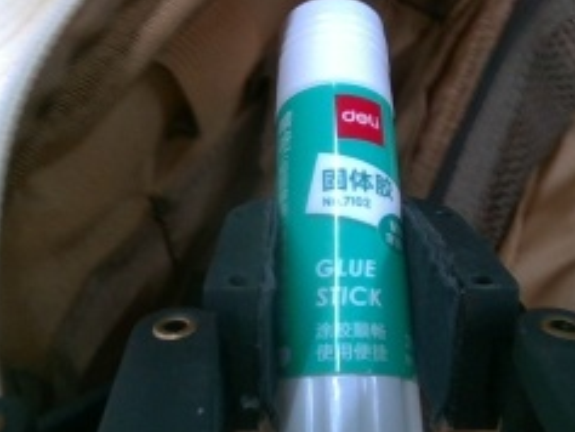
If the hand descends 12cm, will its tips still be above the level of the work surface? No
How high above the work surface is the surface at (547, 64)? 3.7cm
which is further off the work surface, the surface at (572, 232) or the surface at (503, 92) The surface at (503, 92)
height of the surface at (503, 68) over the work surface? 4.5cm
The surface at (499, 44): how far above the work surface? 4.7cm
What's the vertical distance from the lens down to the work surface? 16.8cm
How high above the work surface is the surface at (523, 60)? 4.3cm
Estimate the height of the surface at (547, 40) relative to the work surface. 4.2cm
